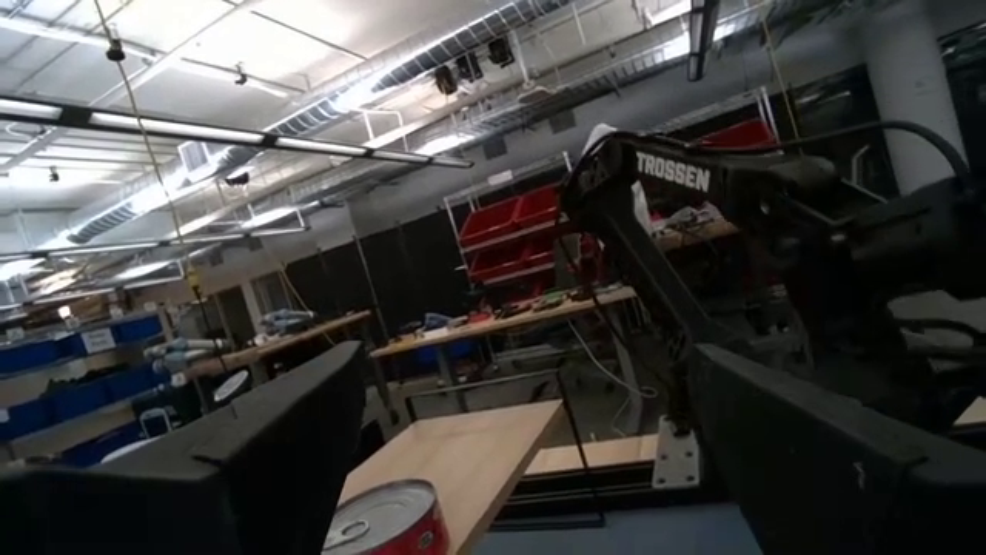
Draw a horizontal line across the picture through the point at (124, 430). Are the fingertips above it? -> Yes.
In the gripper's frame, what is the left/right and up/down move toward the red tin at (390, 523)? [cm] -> Left 7.9cm / down 19.9cm.
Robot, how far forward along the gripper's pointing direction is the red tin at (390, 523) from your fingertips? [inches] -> ~5.9in.
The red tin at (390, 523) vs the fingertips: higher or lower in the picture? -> Lower.
